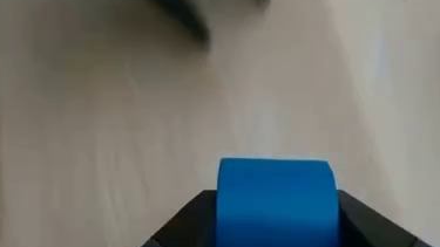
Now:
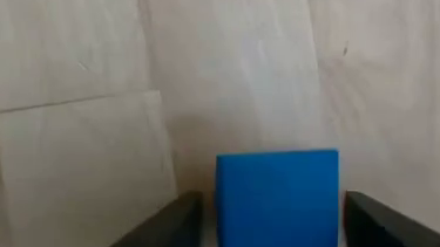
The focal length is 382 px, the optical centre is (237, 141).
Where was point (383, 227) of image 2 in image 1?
on the gripper
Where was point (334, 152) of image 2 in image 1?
moved
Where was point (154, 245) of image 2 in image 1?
on the gripper
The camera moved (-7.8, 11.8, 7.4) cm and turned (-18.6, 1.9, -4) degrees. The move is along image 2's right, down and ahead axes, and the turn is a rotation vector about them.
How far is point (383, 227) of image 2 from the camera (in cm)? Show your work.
Same point in image 1: it moves with the camera, so can't triangulate
Depth: about 8.1 cm
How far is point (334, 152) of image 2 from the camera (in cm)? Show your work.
Same point in image 1: it moved, so can't triangulate
Depth: about 9.2 cm
